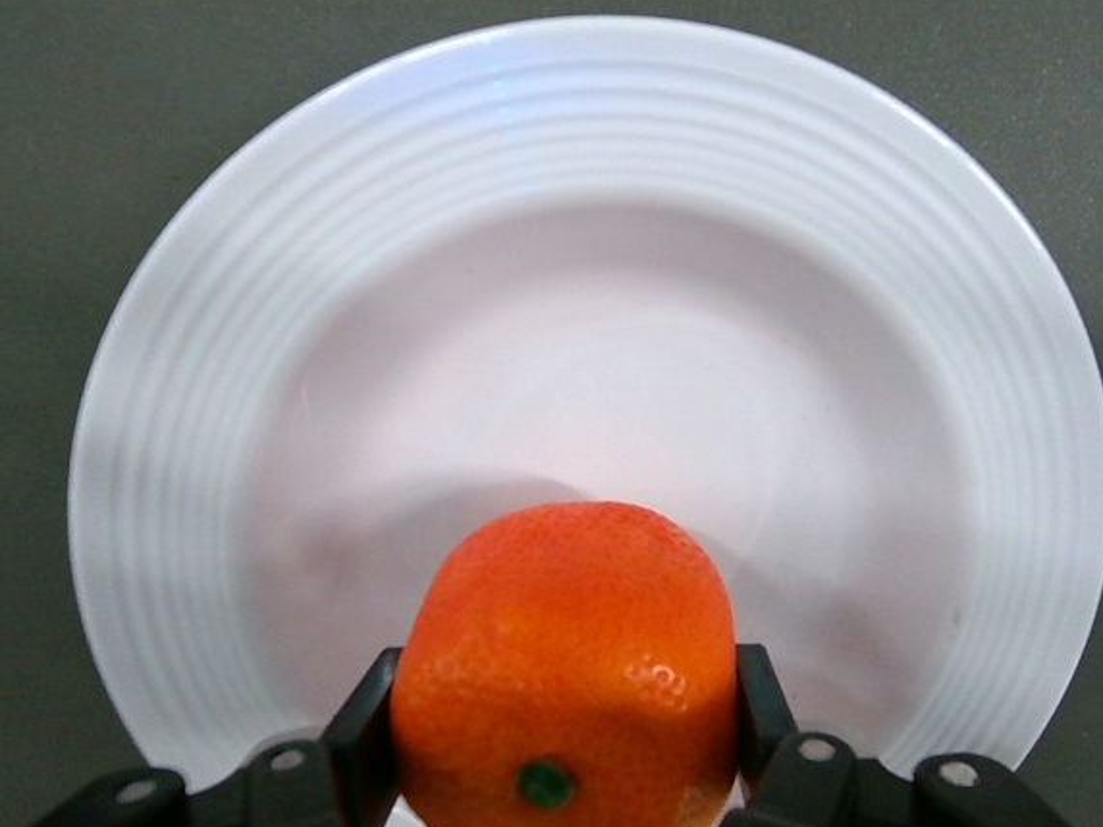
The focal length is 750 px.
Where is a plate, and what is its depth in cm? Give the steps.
Location: (232, 305)
Edges: (81, 407), (1101, 388)
Apparent size = √((1101 − 81)² + (407 − 388)²) = 1020 px
True size ≈ 20.1 cm
Depth = focal length × true size / apparent size = 750 × 20.1 / 1020 = 14.8 cm
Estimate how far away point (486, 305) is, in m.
0.16
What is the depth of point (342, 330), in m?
0.15
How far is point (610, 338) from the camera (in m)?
0.17
